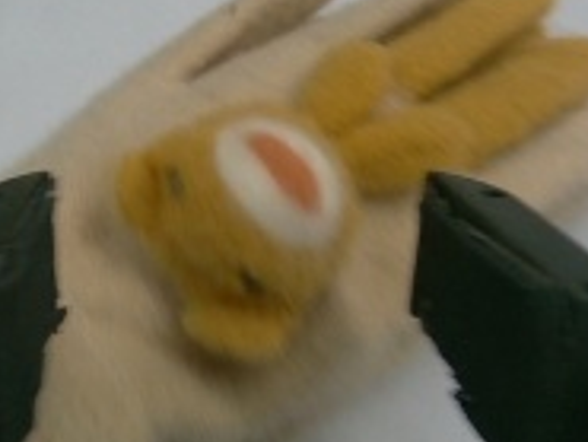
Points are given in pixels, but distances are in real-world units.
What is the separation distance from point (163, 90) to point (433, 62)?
0.071 meters

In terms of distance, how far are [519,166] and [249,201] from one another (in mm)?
79

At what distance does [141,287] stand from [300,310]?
3.4 centimetres

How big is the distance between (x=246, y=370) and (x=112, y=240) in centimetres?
4.1

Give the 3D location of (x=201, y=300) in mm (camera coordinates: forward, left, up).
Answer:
(144, 20, -16)

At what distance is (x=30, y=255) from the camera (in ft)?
0.257

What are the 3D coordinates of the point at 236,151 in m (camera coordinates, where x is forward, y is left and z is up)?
(0.139, 0.012, 0.014)

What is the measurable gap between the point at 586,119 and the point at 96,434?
149mm

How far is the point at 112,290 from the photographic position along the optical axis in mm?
148

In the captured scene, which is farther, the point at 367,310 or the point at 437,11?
the point at 437,11

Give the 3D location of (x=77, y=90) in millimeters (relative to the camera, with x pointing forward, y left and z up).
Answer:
(195, 63, 38)

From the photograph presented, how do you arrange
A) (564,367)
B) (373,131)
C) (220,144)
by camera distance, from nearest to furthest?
(564,367) → (220,144) → (373,131)

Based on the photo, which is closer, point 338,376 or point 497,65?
point 338,376

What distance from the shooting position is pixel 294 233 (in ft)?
0.452

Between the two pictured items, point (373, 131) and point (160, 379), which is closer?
point (160, 379)

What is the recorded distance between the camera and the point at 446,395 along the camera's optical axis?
0.530 ft

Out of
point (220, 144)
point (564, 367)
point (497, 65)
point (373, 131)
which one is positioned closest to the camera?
point (564, 367)

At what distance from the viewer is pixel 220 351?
145mm

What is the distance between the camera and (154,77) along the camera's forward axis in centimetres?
18.5

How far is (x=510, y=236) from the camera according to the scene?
86mm

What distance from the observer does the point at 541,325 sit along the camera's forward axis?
7.7cm

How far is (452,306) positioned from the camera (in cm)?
9.4

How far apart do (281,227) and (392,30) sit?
0.281ft
